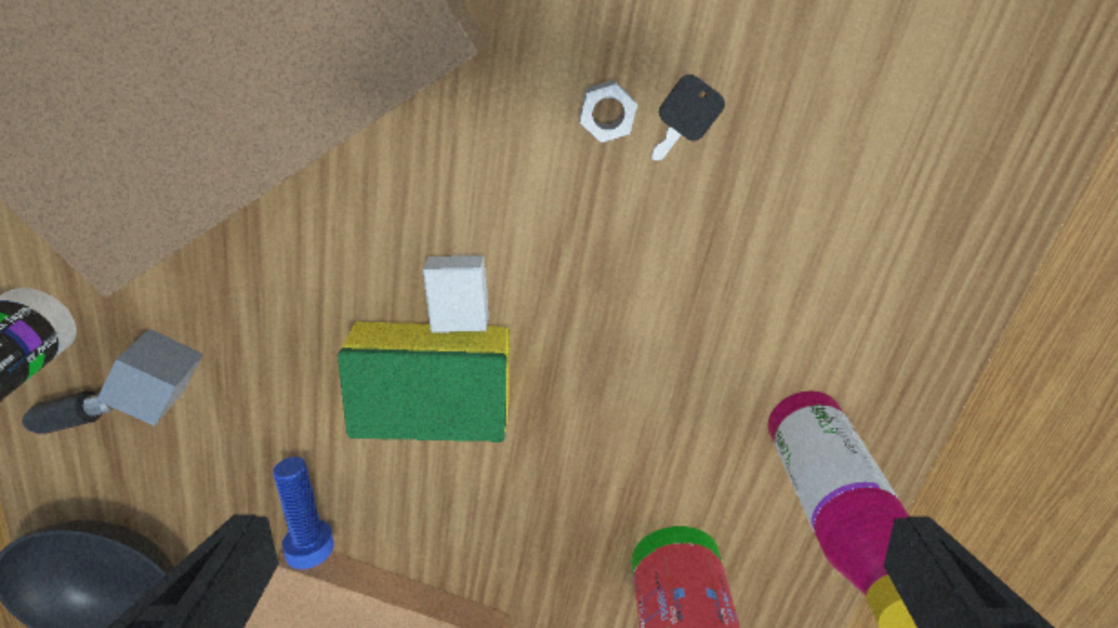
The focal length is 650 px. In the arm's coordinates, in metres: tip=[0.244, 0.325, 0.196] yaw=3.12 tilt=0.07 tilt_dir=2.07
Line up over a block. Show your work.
Block: at (456, 293)
Spot straight below the gripper: (560, 121)
Gap right in the picture ≈ -0.058 m
Gap up in the picture ≈ -0.090 m
Picture right, in the arm's axes = (cos(yaw), sin(yaw)) = (cos(3.12), sin(3.12)) = (-1.000, 0.022)
Picture up, in the arm's axes = (-sin(yaw), cos(yaw)) = (-0.022, -1.000)
Move = gap right * picture right + gap up * picture up = -0.058 * (-1.000, 0.022) + (-0.090) * (-0.022, -1.000) = (0.060, 0.089) m
New position = tip + move = (0.244, 0.325) + (0.060, 0.089) = (0.304, 0.414) m
Length of the move = sqrt(0.060^2 + 0.089^2) = 0.107 m
Lined up before moving (within 0.02 m)? 0.107 >= 0.02, so no
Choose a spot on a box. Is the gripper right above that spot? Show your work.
Box: at (192, 44)
Spot straight below the gripper: (560, 121)
Gap right in the picture ≈ -0.155 m
Gap up in the picture ≈ 0.044 m
Picture right, in the arm's axes = (cos(yaw), sin(yaw)) = (cos(3.12), sin(3.12)) = (-1.000, 0.022)
Picture up, in the arm's axes = (-sin(yaw), cos(yaw)) = (-0.022, -1.000)
Move = gap right * picture right + gap up * picture up = -0.155 * (-1.000, 0.022) + 0.044 * (-0.022, -1.000) = (0.154, -0.047) m
New position = tip + move = (0.244, 0.325) + (0.154, -0.047) = (0.398, 0.278) m
Length of the move = sqrt(0.154^2 + (-0.047)^2) = 0.161 m
Lined up (within 0.02 m)? 0.161 >= 0.02, so no
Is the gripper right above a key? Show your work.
Key: at (689, 111)
Spot straight below the gripper: (560, 121)
Gap right in the picture ≈ 0.067 m
Gap up in the picture ≈ 0.005 m
Picture right, in the arm's axes = (cos(yaw), sin(yaw)) = (cos(3.12), sin(3.12)) = (-1.000, 0.022)
Picture up, in the arm's axes = (-sin(yaw), cos(yaw)) = (-0.022, -1.000)
Move = gap right * picture right + gap up * picture up = 0.067 * (-1.000, 0.022) + 0.005 * (-0.022, -1.000) = (-0.067, -0.004) m
New position = tip + move = (0.244, 0.325) + (-0.067, -0.004) = (0.177, 0.321) m
Length of the move = sqrt((-0.067)^2 + (-0.004)^2) = 0.067 m
Lined up (within 0.02 m)? 0.067 >= 0.02, so no
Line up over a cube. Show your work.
Cube: at (150, 377)
Spot straight below the gripper: (560, 121)
Gap right in the picture ≈ -0.227 m
Gap up in the picture ≈ -0.132 m
Picture right, in the arm's axes = (cos(yaw), sin(yaw)) = (cos(3.12), sin(3.12)) = (-1.000, 0.022)
Picture up, in the arm's axes = (-sin(yaw), cos(yaw)) = (-0.022, -1.000)
Move = gap right * picture right + gap up * picture up = -0.227 * (-1.000, 0.022) + (-0.132) * (-0.022, -1.000) = (0.230, 0.127) m
New position = tip + move = (0.244, 0.325) + (0.230, 0.127) = (0.474, 0.452) m
Length of the move = sqrt(0.230^2 + 0.127^2) = 0.263 m
Lined up before moving (within 0.02 m)? 0.263 >= 0.02, so no
